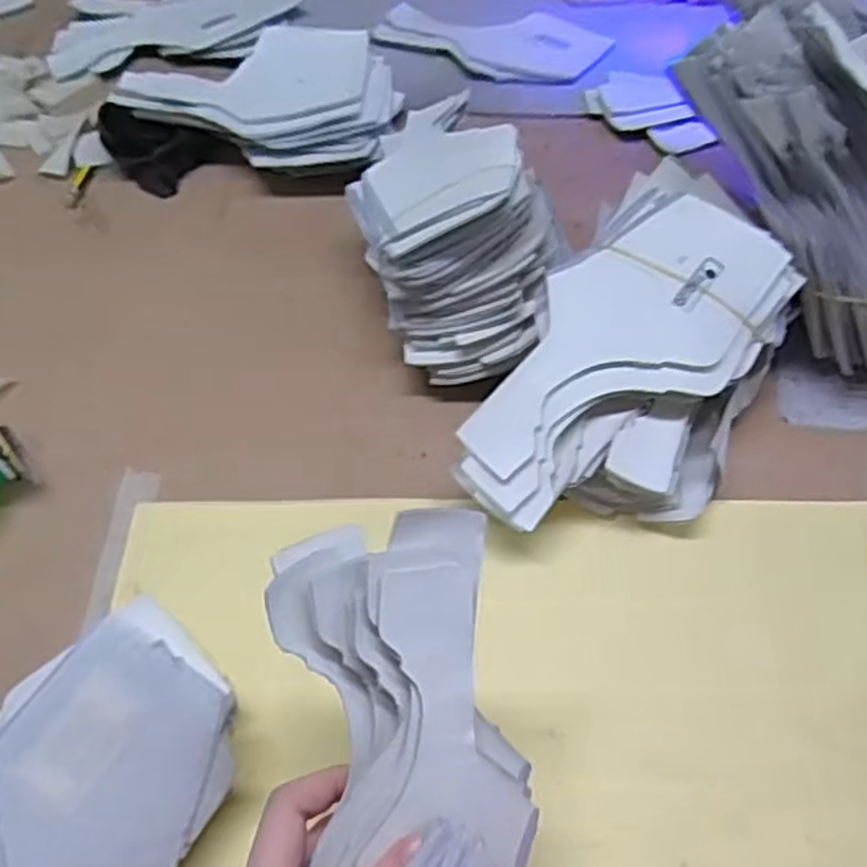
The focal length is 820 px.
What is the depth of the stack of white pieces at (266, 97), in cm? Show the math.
Edges: (109, 97), (404, 97)
Actual span ≈ 22.8 cm
Span in the image = 404 - 109 = 295 px
Depth = focal length * actual span / span in the image = 820 * 22.8 / 295 = 63.4 cm
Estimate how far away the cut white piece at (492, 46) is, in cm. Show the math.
Edges: (373, 31), (611, 49)
Actual span ≈ 20.5 cm
Span in the image = sqrt((611 - 373)^2 + (49 - 31)^2) = 239 px
Depth = focal length * actual span / span in the image = 820 * 20.5 / 239 = 70.3 cm
